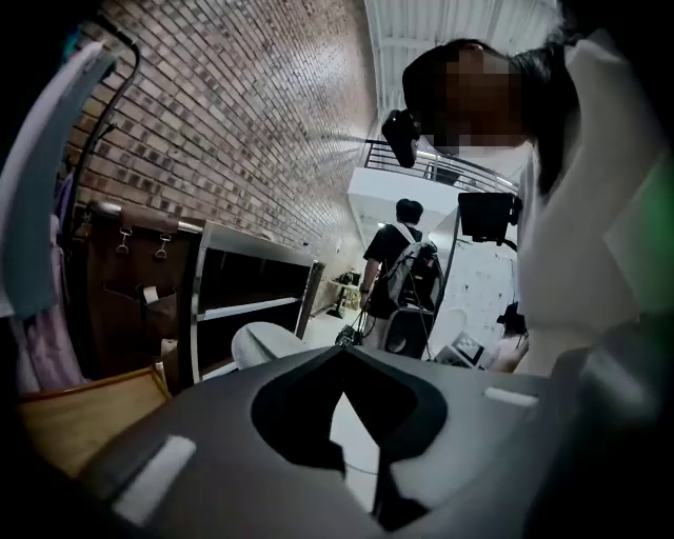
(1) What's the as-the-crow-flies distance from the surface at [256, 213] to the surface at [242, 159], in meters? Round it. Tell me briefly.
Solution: Measured point to point, the surface at [256, 213] and the surface at [242, 159] are 0.4 m apart.
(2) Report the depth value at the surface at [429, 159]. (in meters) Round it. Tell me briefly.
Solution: The estimated depth of the surface at [429, 159] from the camera is 2.7 m.
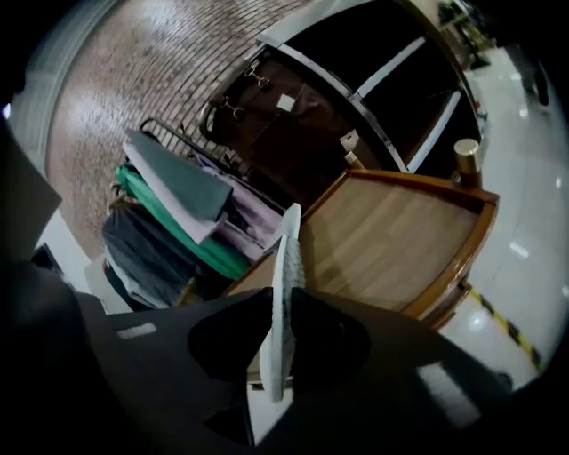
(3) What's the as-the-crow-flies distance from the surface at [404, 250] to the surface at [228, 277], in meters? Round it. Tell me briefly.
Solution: Measured point to point, the surface at [404, 250] and the surface at [228, 277] are 0.5 m apart.
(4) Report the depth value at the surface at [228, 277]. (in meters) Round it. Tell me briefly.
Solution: The estimated depth of the surface at [228, 277] from the camera is 0.5 m.
